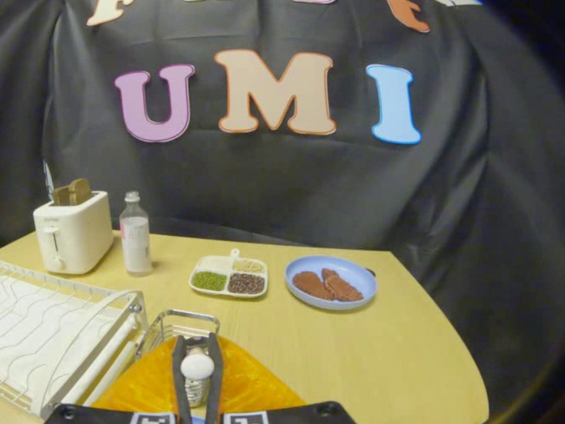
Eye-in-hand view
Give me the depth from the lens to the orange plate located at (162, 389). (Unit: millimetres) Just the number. 73
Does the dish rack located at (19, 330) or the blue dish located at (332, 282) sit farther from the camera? blue dish
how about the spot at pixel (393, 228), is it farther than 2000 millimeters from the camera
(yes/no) No.
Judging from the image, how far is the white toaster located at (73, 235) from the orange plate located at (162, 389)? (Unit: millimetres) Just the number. 535
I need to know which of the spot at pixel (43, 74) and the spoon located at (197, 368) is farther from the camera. spot at pixel (43, 74)
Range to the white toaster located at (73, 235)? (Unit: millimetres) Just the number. 441
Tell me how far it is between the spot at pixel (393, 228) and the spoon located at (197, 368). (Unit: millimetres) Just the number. 861
